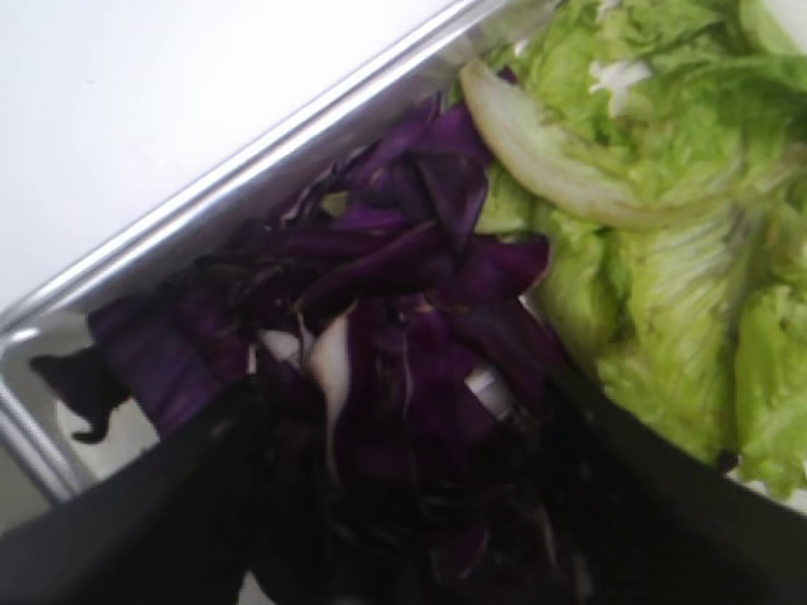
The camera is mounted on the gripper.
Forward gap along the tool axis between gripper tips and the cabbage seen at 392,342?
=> Approximately 0.8 in.
